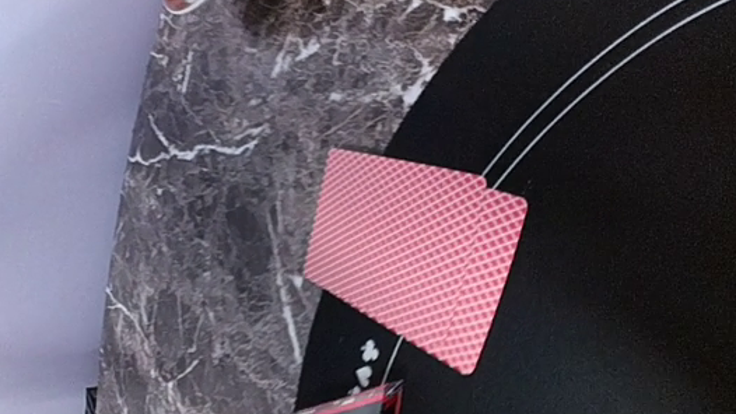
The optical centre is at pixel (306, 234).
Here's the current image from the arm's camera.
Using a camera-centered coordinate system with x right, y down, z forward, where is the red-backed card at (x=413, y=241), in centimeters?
(4.1, 0.3, 17.9)
